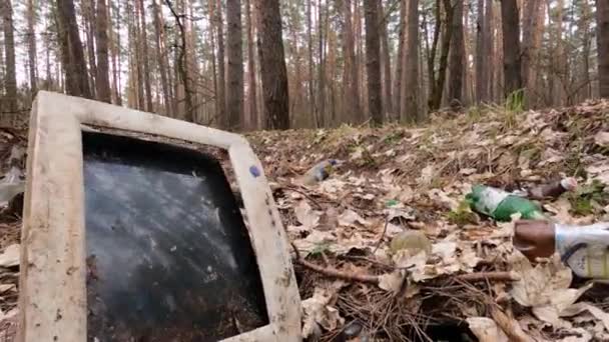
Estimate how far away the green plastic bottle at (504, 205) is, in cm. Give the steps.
Edge pixels: (466, 194), (542, 218)
True span ~ 32.6 cm
Span in the image = sqrt((542 - 466)**2 + (218 - 194)**2) = 80 px
Focal length ~ 440 px
Depth = focal length * true span / span in the image = 440 * 32.6 / 80 = 179.3 cm
